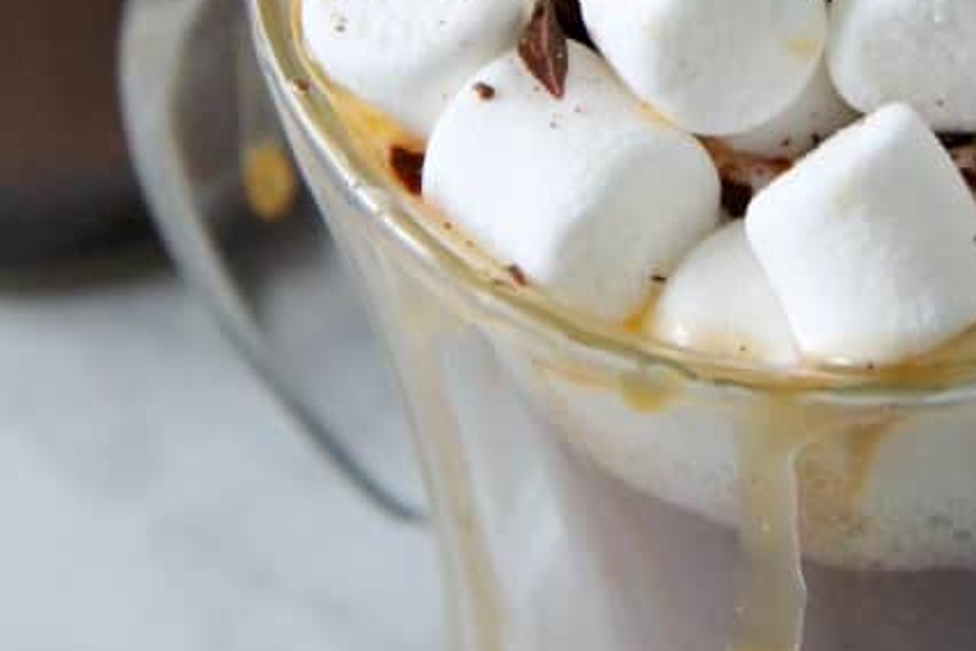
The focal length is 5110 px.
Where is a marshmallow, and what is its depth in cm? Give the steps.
Pixel: (571, 182)
Edge pixels: (443, 115), (693, 246)
Apparent span = sqrt((693 - 443)**2 + (246 - 115)**2) = 282 px
Real span ~ 1.9 cm
Distance = focal length * real span / apparent span = 5110 * 1.9 / 282 = 34.4 cm
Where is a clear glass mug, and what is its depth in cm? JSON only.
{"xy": [938, 484], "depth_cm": 35.7}
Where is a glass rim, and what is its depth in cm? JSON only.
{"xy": [967, 365], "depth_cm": 34.6}
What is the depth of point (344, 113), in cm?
36.6
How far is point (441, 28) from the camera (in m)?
0.358
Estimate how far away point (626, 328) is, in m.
0.353
